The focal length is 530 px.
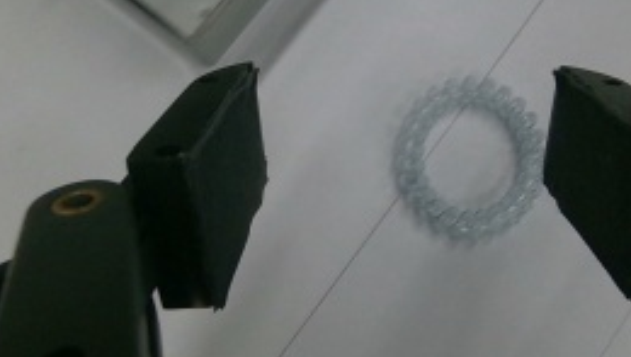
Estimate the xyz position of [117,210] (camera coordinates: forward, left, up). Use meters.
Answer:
(0.077, 0.027, -0.004)

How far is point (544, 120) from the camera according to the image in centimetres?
17.6

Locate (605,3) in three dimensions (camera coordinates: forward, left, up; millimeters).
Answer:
(177, -105, 63)

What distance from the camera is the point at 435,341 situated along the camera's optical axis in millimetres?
174

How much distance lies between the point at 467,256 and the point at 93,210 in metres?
0.129

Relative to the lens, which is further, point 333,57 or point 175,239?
point 333,57

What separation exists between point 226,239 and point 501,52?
0.418 feet

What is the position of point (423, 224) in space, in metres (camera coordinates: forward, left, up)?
(0.174, -0.036, -0.015)

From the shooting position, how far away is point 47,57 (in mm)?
170

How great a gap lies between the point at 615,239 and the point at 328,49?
4.43 inches

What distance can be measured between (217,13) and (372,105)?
6.4 cm

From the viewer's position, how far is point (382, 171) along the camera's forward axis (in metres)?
0.173

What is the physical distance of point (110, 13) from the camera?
170 millimetres

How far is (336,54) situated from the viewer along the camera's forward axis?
0.173 meters

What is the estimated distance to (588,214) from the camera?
93 millimetres

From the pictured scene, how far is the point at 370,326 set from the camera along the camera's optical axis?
17.3cm

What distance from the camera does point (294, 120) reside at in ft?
0.565

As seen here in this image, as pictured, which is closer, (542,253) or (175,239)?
(175,239)
